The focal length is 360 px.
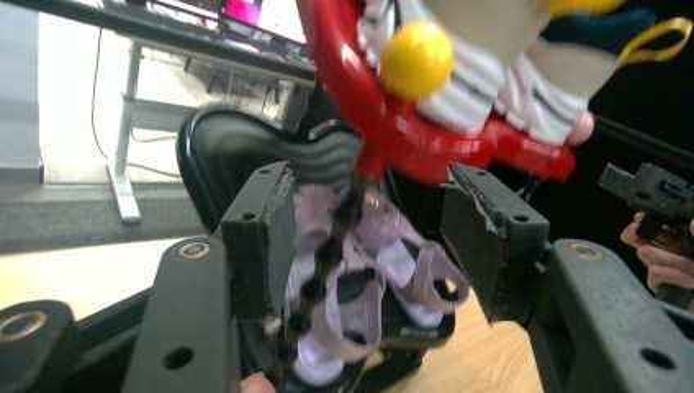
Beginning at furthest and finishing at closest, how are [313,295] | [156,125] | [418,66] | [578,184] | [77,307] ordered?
[156,125] → [578,184] → [77,307] → [313,295] → [418,66]

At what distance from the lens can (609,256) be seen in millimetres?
69

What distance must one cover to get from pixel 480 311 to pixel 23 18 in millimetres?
1577

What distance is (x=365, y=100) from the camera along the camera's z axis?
0.528 ft

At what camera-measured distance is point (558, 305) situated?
6.6cm

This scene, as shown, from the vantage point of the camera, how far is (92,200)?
4.748 feet

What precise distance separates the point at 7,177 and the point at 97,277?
1.370 m

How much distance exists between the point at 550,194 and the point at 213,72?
301.9 centimetres

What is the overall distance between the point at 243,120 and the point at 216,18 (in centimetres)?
146.4

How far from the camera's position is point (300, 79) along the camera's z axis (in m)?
1.189

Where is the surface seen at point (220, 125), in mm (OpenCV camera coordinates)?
(-127, -71, 355)

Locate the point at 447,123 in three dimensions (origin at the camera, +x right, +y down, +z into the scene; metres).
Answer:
(0.050, -0.036, 0.177)

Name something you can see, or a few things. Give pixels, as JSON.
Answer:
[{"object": "lilac shoes", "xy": [360, 279]}]

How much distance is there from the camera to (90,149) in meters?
1.730

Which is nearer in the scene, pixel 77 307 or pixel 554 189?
pixel 77 307

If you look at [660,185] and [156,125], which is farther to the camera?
[156,125]

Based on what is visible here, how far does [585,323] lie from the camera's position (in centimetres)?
5.6

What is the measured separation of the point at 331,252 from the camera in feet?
0.650
